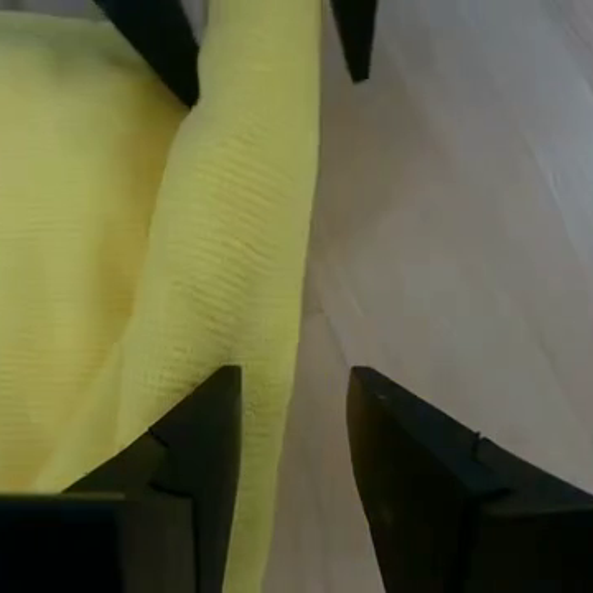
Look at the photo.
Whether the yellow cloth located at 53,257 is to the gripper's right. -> No
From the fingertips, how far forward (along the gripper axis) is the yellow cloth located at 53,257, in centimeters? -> About 4.4 centimeters
